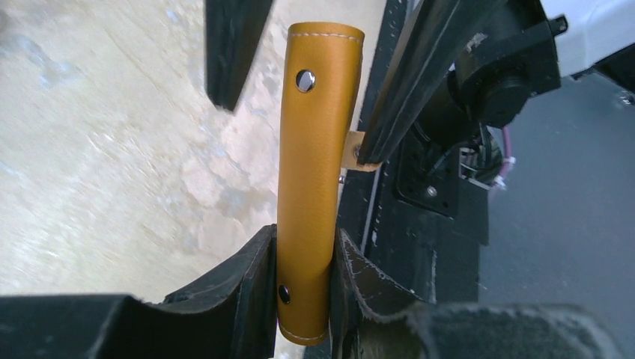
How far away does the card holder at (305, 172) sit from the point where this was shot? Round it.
10cm.
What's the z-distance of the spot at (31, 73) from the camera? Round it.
24cm.
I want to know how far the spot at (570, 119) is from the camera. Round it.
48cm.
